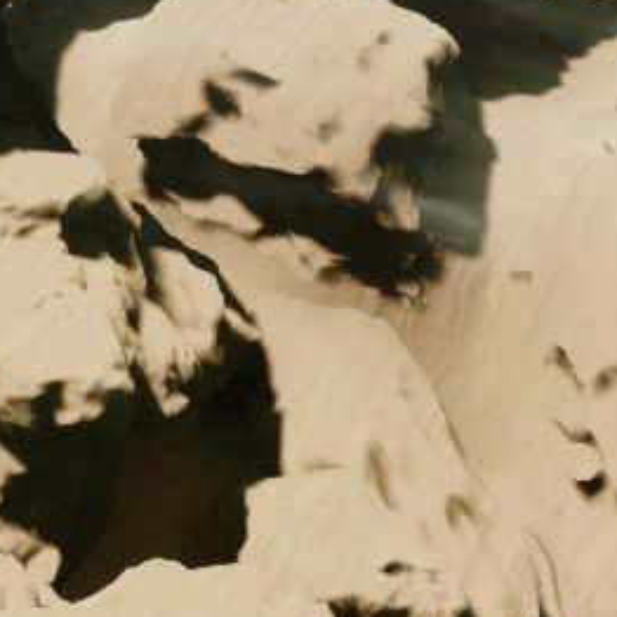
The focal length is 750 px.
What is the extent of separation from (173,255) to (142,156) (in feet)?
48.7

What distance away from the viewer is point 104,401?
17222 millimetres

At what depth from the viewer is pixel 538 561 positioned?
29048mm

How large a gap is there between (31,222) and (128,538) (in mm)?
13052

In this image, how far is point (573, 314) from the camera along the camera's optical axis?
31.4 meters

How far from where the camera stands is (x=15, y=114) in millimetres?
27343

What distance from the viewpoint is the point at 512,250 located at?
123 ft

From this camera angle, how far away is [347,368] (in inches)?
1007

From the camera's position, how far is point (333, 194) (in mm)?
33977

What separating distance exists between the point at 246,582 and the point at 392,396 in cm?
1070

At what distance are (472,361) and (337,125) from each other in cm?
1218

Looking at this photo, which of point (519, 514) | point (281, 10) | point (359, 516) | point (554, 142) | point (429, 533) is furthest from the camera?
point (554, 142)

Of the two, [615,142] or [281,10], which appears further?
[615,142]

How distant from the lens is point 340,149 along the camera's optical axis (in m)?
34.1

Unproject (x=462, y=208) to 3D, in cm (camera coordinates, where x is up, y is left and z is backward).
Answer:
(517, -768, -3932)

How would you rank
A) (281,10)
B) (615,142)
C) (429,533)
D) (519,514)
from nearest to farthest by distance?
(429,533), (519,514), (281,10), (615,142)

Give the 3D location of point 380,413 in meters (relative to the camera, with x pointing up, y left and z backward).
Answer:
(-3.39, -2.22, -25.09)

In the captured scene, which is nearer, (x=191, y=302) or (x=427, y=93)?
(x=191, y=302)

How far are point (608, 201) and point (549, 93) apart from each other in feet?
46.3

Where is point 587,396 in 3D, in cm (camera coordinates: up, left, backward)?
(-335, -1057, -3031)

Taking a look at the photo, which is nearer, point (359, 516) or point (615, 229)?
point (359, 516)

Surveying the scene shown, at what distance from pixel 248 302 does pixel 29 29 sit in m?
24.8

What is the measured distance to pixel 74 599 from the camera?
26.4 meters
